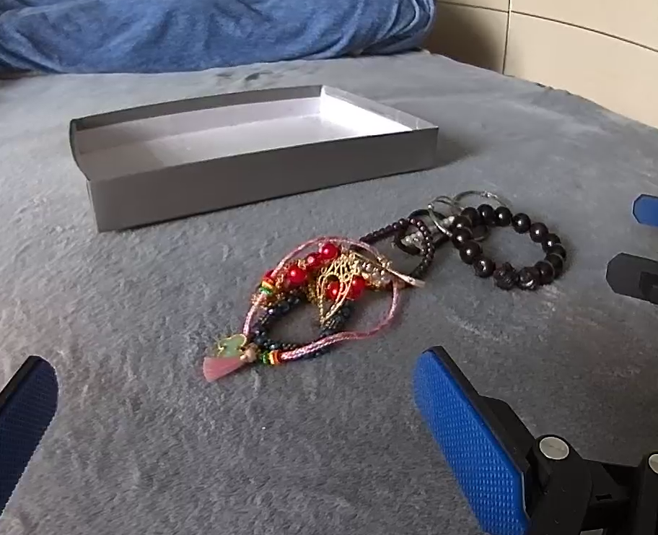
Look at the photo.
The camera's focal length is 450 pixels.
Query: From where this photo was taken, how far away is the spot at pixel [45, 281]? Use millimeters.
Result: ~208 millimeters.
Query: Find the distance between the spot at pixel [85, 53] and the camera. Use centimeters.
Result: ~81.7 centimeters.
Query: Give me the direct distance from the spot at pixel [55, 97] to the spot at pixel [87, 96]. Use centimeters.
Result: ~6.9 centimeters.
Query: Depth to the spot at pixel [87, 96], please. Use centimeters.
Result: ~58.6 centimeters.
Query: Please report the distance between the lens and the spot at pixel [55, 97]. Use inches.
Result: ~23.2 inches.
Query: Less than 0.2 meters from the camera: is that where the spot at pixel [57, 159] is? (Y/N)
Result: N.
